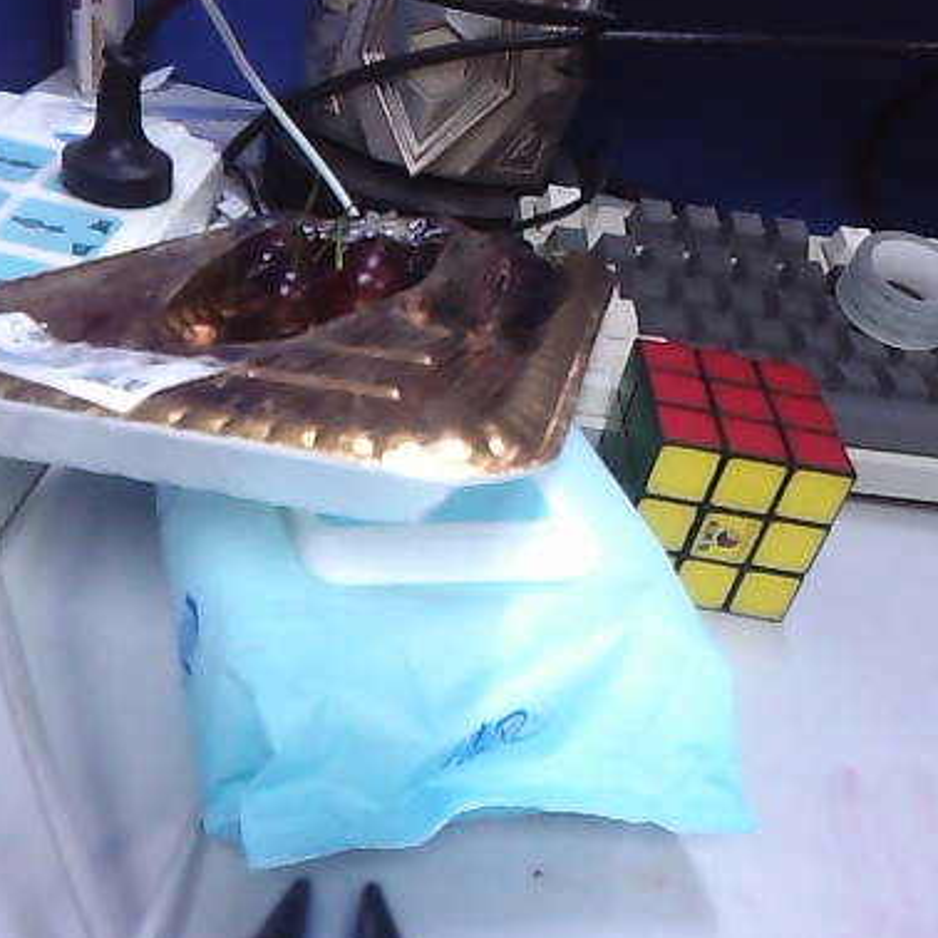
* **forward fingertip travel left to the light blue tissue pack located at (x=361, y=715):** 10.1 centimetres
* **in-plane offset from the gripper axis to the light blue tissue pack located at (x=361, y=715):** left: 0.8 centimetres, then down: 7.4 centimetres
